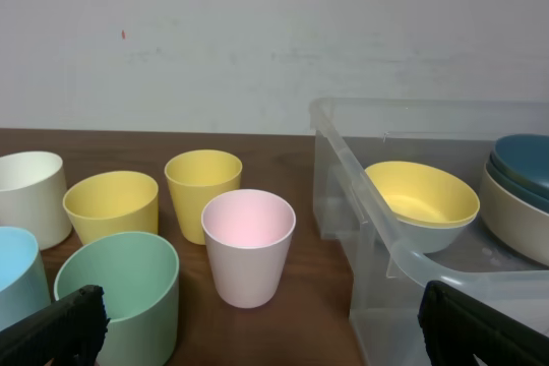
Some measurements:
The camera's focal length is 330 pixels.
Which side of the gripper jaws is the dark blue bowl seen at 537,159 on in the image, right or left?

Right

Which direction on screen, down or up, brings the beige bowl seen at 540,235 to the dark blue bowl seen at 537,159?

Up

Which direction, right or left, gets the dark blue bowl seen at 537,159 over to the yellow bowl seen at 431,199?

Left

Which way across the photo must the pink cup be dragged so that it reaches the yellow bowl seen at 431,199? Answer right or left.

Right

